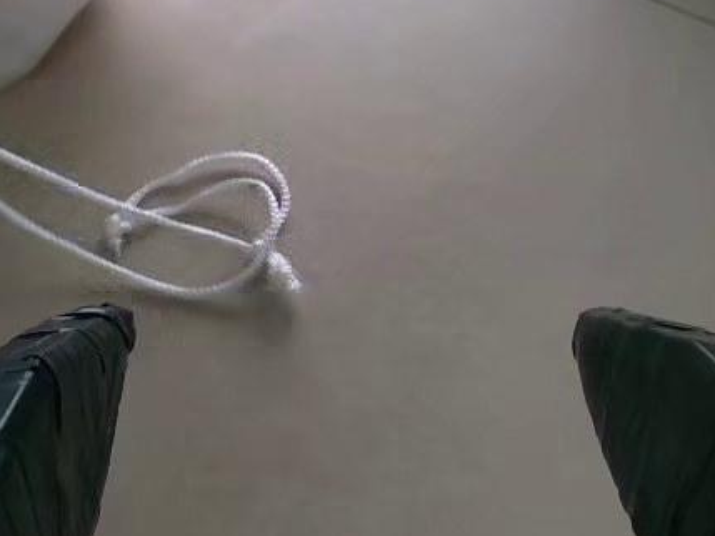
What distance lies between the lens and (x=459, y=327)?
0.619 feet

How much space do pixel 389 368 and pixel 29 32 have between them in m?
0.171

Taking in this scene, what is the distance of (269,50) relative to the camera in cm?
24.6

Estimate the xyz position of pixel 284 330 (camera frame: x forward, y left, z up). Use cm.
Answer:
(18.7, 2.2, -1.8)

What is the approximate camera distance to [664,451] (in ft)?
0.267

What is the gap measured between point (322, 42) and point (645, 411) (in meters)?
0.199

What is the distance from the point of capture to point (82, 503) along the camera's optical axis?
2.93 inches

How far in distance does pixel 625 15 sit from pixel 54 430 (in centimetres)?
26.1

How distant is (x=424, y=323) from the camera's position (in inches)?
7.45

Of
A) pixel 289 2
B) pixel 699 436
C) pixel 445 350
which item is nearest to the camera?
pixel 699 436

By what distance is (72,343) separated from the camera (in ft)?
0.256

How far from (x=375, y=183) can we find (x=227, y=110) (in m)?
0.061

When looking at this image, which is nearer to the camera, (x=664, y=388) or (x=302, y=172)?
(x=664, y=388)

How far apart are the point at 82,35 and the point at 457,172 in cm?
15.6

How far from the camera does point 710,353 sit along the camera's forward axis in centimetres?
7.9

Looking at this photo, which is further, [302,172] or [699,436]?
[302,172]

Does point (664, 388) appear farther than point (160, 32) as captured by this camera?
No

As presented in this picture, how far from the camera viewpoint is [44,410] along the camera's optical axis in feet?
0.216

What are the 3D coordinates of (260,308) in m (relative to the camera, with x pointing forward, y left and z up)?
(0.190, 0.029, -0.012)

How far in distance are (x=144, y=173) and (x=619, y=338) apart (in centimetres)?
16.4

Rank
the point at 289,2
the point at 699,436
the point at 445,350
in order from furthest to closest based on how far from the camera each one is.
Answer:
1. the point at 289,2
2. the point at 445,350
3. the point at 699,436

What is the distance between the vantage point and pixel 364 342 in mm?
186

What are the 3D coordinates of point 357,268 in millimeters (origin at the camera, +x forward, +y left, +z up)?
(197, 1, 0)
